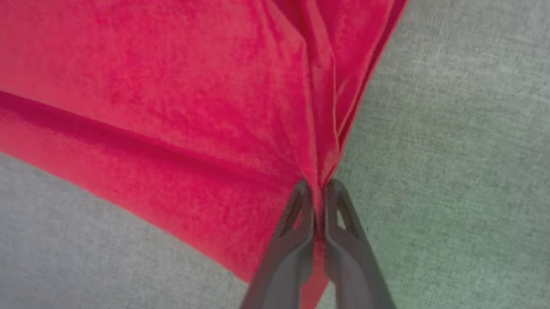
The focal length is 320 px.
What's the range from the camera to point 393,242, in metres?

roughly 0.113 m

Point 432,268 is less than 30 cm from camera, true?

yes

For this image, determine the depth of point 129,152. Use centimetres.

roughly 13.8 cm

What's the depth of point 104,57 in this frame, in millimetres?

roughly 136 mm

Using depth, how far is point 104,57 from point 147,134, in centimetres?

roughly 3.5 cm

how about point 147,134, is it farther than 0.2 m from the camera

no

